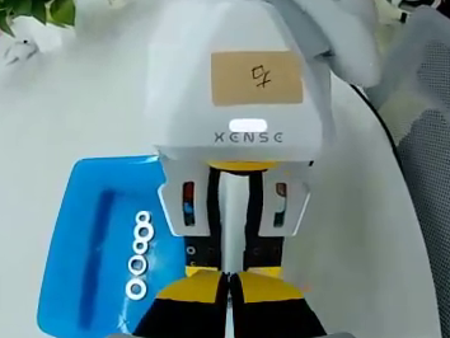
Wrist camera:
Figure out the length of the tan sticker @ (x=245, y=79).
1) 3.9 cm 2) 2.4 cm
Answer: 2
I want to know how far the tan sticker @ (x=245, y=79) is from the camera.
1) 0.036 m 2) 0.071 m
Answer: 2
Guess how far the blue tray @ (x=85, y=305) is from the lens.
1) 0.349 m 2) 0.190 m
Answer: 2
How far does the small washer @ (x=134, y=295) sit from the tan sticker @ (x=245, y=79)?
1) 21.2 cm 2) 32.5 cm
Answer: 1
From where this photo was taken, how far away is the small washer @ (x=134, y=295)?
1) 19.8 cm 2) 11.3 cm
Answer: 1
